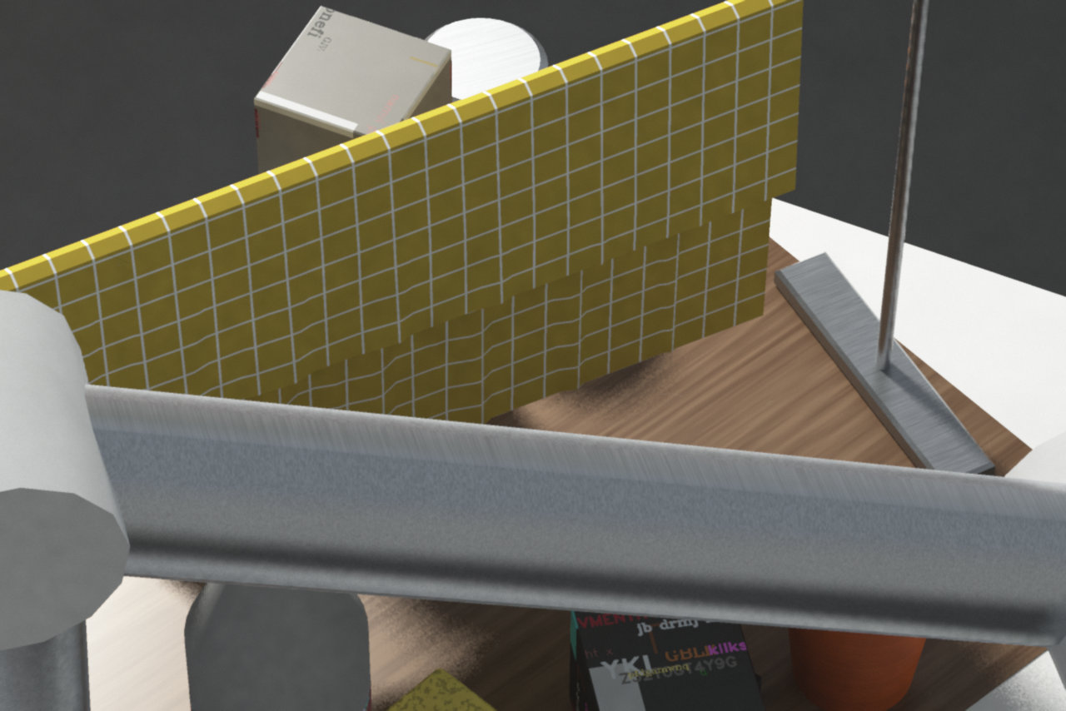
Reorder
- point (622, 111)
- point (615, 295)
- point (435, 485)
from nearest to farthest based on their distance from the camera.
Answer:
1. point (435, 485)
2. point (622, 111)
3. point (615, 295)

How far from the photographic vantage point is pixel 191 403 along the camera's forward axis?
1.195 meters

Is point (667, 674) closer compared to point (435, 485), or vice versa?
point (435, 485)

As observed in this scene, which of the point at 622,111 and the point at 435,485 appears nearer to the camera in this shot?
the point at 435,485

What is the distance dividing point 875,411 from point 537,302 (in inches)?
8.90

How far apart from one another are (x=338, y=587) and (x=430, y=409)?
653 mm

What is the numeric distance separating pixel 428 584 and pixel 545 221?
1.867 feet

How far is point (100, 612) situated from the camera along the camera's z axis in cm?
191.5

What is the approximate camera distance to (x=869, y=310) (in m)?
2.029

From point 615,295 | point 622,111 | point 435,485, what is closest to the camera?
point 435,485

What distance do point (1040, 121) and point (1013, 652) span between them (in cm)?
144.4

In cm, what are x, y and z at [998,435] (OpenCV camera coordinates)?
(22.8, 3.9, 199.1)

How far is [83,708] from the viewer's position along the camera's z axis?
124.8 centimetres

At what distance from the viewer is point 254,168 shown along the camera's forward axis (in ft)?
10.683

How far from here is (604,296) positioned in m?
1.872

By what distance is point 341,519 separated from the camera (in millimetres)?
1201

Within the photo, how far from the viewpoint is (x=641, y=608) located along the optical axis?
1.268 meters

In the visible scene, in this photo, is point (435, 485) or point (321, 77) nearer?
point (435, 485)

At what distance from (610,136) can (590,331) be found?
0.146m

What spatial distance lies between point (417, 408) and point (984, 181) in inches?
57.36

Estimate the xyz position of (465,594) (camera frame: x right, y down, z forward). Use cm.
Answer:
(-2.0, 7.3, 123.8)

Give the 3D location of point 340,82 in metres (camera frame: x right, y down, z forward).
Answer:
(-0.089, -0.126, 1.876)

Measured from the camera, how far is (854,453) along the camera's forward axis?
78.07 inches
